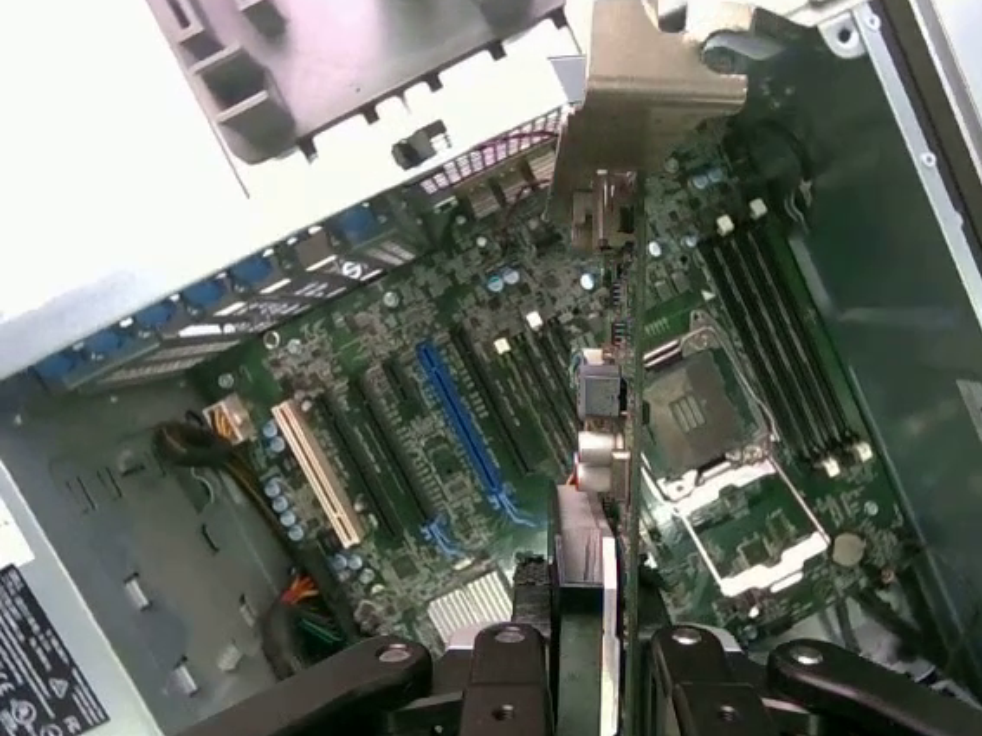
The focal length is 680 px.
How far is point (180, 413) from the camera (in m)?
0.35
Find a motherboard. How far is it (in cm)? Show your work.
Location: (409, 416)
Edge pixels: (288, 532), (829, 337)
Apparent size = √((829 - 288)² + (532 - 337)²) = 575 px
True size ≈ 32.1 cm
Distance from the camera = focal length · true size / apparent size = 680 · 32.1 / 575 = 38.0 cm
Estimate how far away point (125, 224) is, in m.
0.38
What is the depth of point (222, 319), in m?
0.28
